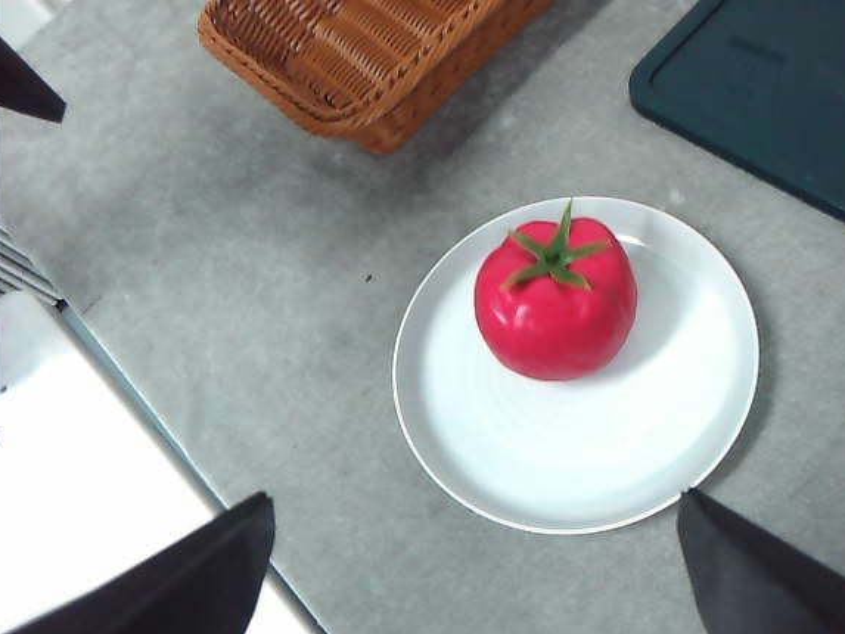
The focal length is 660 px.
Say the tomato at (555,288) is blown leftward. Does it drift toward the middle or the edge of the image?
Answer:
the middle
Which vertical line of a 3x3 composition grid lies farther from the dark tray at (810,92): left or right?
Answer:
left
